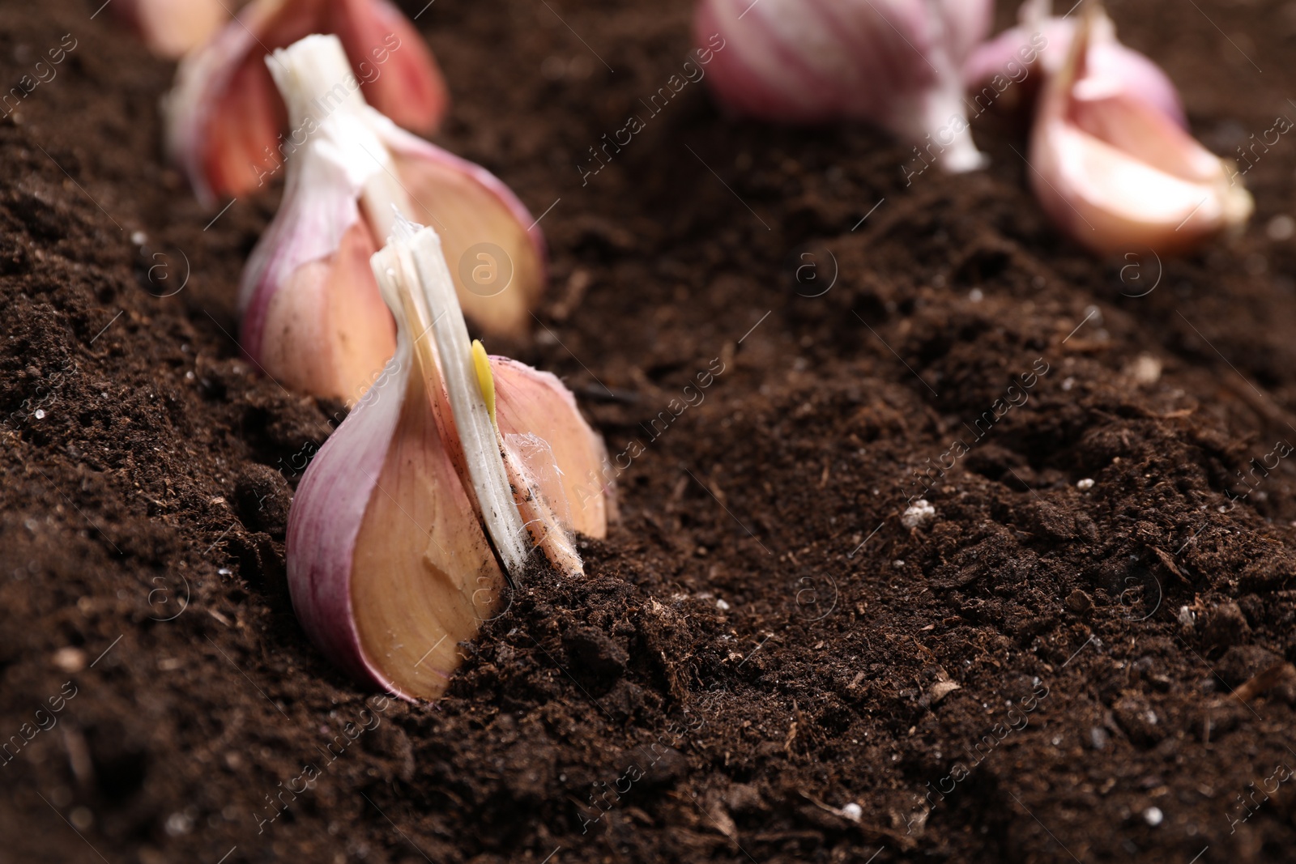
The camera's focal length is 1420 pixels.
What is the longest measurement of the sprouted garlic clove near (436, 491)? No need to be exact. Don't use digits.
Five centimetres.

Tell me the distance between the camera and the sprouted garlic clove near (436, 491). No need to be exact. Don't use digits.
Fourteen centimetres.

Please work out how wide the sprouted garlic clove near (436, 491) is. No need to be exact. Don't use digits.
Three centimetres.

